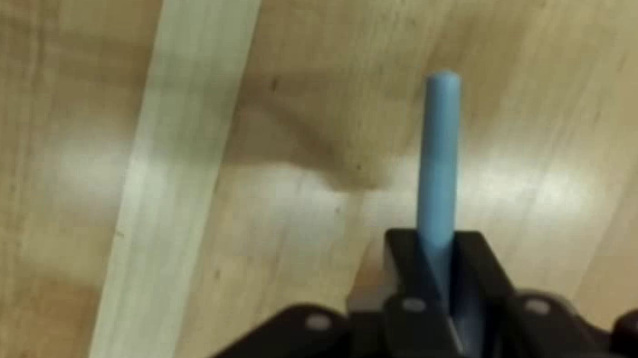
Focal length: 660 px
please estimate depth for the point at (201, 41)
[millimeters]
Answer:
Roughly 196mm from the viewpoint.
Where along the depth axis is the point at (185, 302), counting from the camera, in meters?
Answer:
Somewhere near 0.221m.
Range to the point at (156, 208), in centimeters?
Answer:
Around 21.0cm.
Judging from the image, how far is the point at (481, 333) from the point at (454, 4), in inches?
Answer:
Somewhere around 4.2in.
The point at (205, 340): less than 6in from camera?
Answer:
No.
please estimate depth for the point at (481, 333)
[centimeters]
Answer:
Its depth is about 13.9cm.
